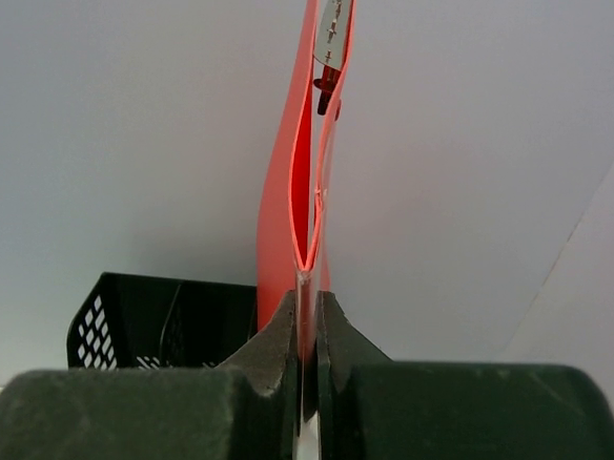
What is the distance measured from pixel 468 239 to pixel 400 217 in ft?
0.293

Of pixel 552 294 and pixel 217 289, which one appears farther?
pixel 552 294

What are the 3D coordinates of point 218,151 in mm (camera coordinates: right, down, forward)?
(-87, -76, 406)

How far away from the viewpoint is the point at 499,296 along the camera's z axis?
524 mm

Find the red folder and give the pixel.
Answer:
[285,225]

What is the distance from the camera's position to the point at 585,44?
362 millimetres

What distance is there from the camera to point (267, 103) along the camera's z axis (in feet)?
1.253

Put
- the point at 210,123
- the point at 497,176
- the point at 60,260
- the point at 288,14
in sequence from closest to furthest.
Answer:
the point at 288,14
the point at 210,123
the point at 497,176
the point at 60,260

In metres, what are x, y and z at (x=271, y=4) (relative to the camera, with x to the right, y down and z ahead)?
(-0.029, -0.183, 0.338)

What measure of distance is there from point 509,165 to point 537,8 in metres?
0.143

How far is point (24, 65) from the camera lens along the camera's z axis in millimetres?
358

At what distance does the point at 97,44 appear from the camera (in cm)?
35.1

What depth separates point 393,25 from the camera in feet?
1.146

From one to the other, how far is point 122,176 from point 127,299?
0.443 feet

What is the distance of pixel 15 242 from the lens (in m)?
0.460

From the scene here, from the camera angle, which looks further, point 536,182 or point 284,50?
point 536,182

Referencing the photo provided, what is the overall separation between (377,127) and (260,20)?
14.1 cm

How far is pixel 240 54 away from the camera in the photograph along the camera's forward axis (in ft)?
1.174
